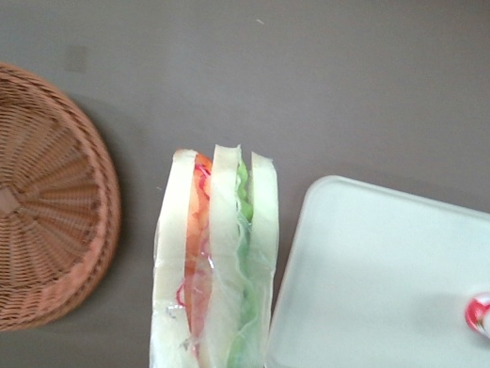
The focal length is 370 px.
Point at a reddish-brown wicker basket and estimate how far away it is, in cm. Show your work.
Position in the image: (16, 193)
Edges: (28, 72), (28, 327)
Apparent size = 327 − 72 = 255 px
True size ≈ 27.2 cm
Distance = focal length × true size / apparent size = 370 × 27.2 / 255 = 39.5 cm
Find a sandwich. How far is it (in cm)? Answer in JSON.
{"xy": [214, 301], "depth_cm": 12.4}
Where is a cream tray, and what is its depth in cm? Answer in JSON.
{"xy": [396, 311], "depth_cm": 44.8}
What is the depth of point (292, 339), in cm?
45.7
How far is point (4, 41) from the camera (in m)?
0.419
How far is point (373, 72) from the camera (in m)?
0.411
